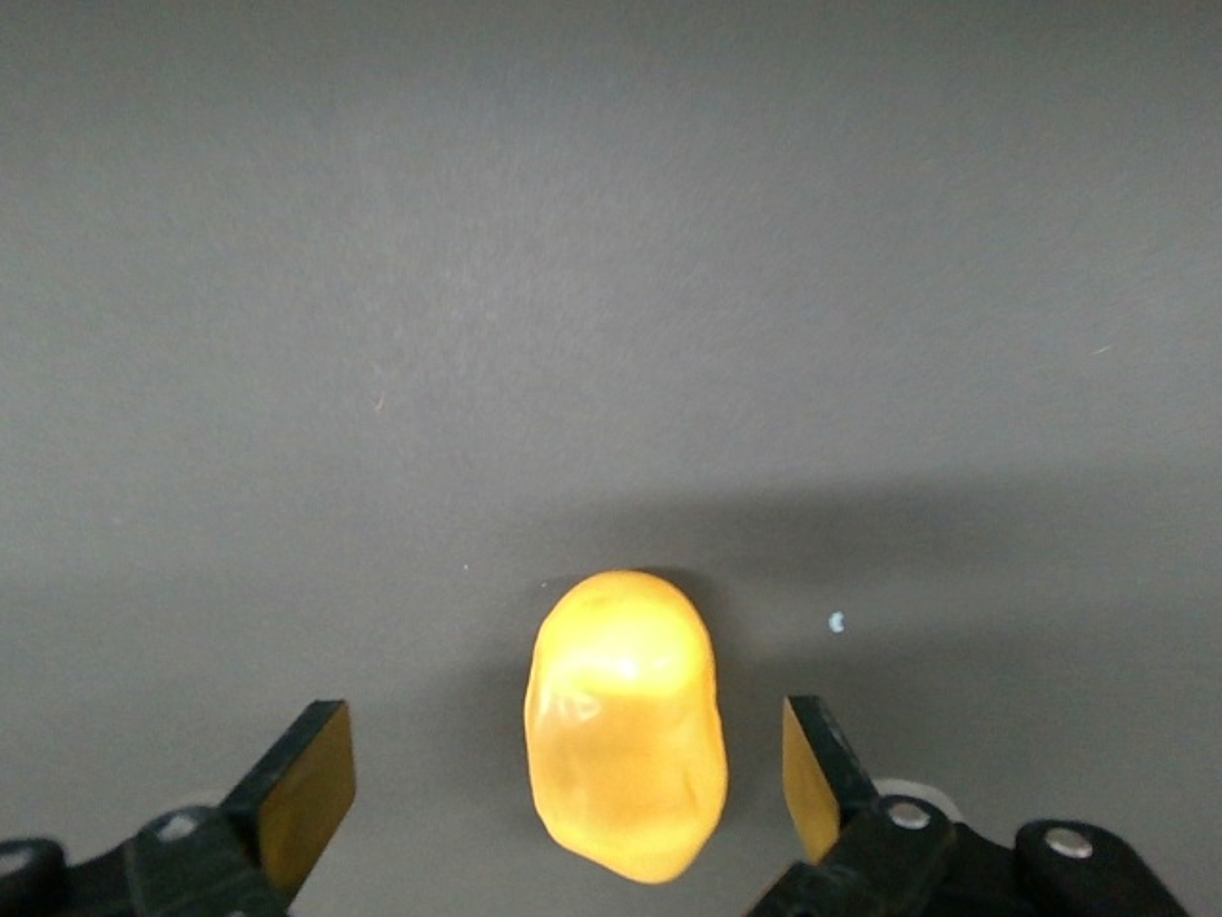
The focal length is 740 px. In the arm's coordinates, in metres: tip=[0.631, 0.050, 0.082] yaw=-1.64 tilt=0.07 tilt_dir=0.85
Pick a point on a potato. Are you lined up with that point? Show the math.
Potato: at (627, 726)
Where the gripper would land: (587, 689)
Offset right in the image ≈ 0.011 m
Offset up in the image ≈ -0.010 m
Image right, in the arm's axes = (cos(yaw), sin(yaw)) = (cos(-1.64), sin(-1.64)) = (-0.069, -0.998)
Image up, in the arm's axes = (-sin(yaw), cos(yaw)) = (0.998, -0.069)
Move = offset right × image right + offset up × image up = 0.011 × (-0.069, -0.998) + (-0.010) × (0.998, -0.069) = (-0.011, -0.010) m
Target = tip + move = (0.631, 0.050) + (-0.011, -0.010) = (0.620, 0.040) m
Distance to move = √((-0.011)² + (-0.010)²) = 0.015 m
Lined up (within 0.02 m)? 0.015 < 0.02, so yes
